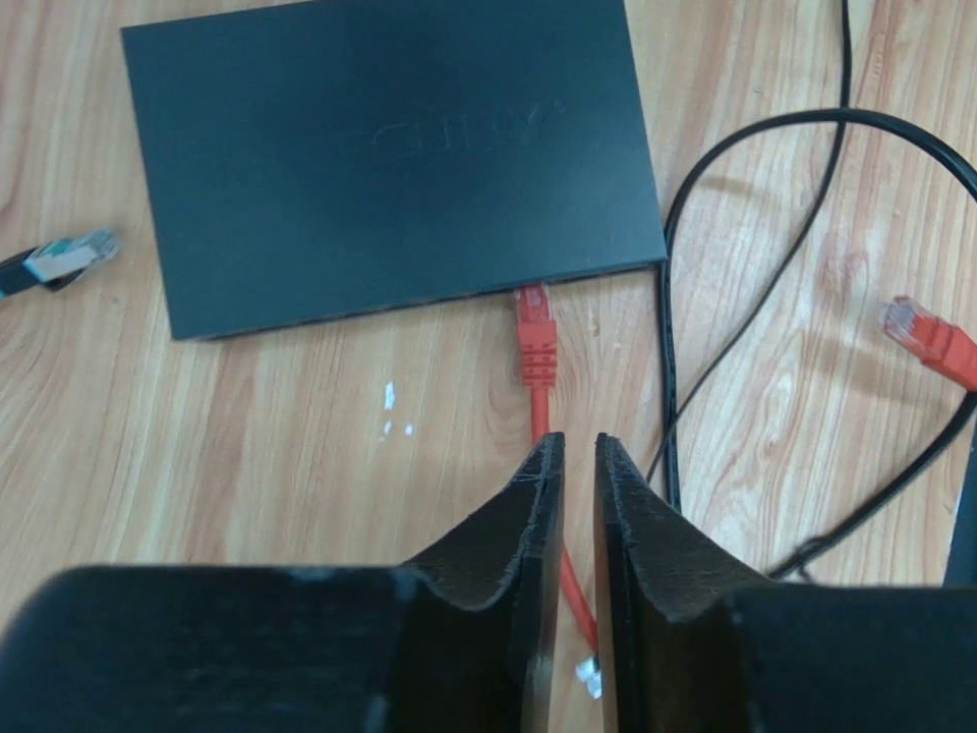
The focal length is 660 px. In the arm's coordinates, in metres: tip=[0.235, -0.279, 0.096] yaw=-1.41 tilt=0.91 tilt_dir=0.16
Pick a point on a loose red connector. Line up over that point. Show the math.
Loose red connector: pixel (924, 333)
Where the gripper would land: (579, 435)
Gap right in the picture ≈ 0.104 m
Gap up in the picture ≈ 0.034 m
Picture right, in the arm's axes = (cos(yaw), sin(yaw)) = (cos(-1.41), sin(-1.41)) = (0.160, -0.987)
Picture up, in the arm's axes = (-sin(yaw), cos(yaw)) = (0.987, 0.160)
Move = gap right × picture right + gap up × picture up = 0.104 × (0.160, -0.987) + 0.034 × (0.987, 0.160) = (0.050, -0.097) m
Target = tip + move = (0.235, -0.279) + (0.050, -0.097) = (0.285, -0.376) m
Distance to move = √(0.050² + (-0.097)²) = 0.109 m
Lined up before the move (within 0.02 m)? 0.109 ≥ 0.02, so no
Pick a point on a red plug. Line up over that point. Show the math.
Red plug: pixel (536, 326)
Where the gripper would land: (579, 435)
Gap right in the picture ≈ -0.014 m
Gap up in the picture ≈ 0.037 m
Picture right, in the arm's axes = (cos(yaw), sin(yaw)) = (cos(-1.41), sin(-1.41)) = (0.160, -0.987)
Picture up, in the arm's axes = (-sin(yaw), cos(yaw)) = (0.987, 0.160)
Move = gap right × picture right + gap up × picture up = -0.014 × (0.160, -0.987) + 0.037 × (0.987, 0.160) = (0.034, 0.020) m
Target = tip + move = (0.235, -0.279) + (0.034, 0.020) = (0.269, -0.259) m
Distance to move = √(0.034² + 0.020²) = 0.039 m
Lined up before the move (within 0.02 m)? 0.039 ≥ 0.02, so no
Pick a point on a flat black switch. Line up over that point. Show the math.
Flat black switch: pixel (382, 153)
Where the gripper would land: (579, 435)
Gap right in the picture ≈ -0.063 m
Gap up in the picture ≈ 0.090 m
Picture right, in the arm's axes = (cos(yaw), sin(yaw)) = (cos(-1.41), sin(-1.41)) = (0.160, -0.987)
Picture up, in the arm's axes = (-sin(yaw), cos(yaw)) = (0.987, 0.160)
Move = gap right × picture right + gap up × picture up = -0.063 × (0.160, -0.987) + 0.090 × (0.987, 0.160) = (0.079, 0.077) m
Target = tip + move = (0.235, -0.279) + (0.079, 0.077) = (0.314, -0.202) m
Distance to move = √(0.079² + 0.077²) = 0.110 m
Lined up before the move (within 0.02 m)? 0.110 ≥ 0.02, so no
